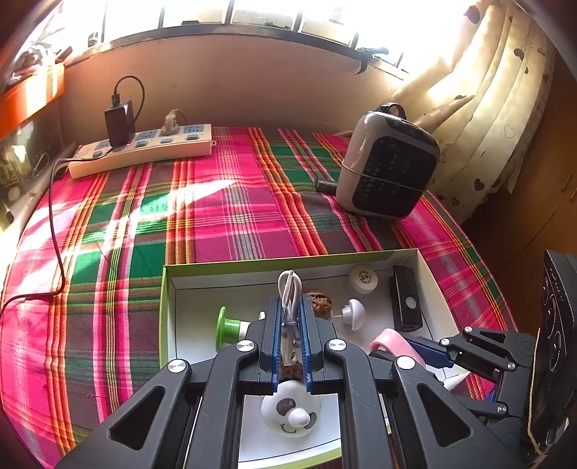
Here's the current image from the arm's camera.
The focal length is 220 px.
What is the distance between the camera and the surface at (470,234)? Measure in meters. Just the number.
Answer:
0.755
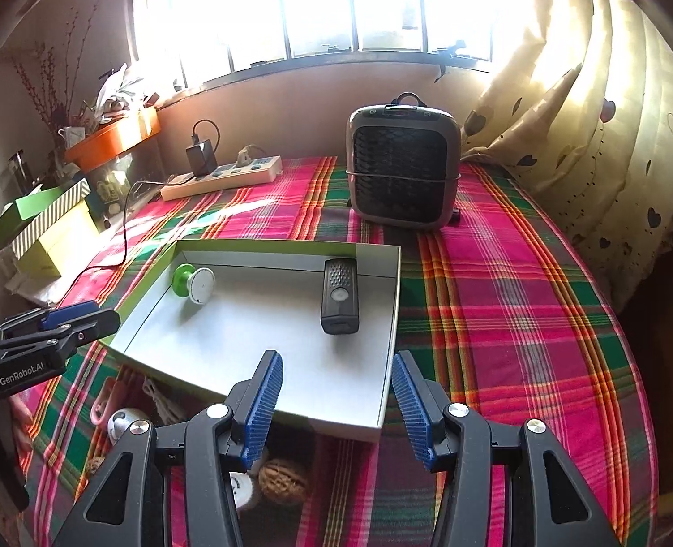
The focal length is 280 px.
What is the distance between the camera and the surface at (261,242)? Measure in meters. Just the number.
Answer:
0.248
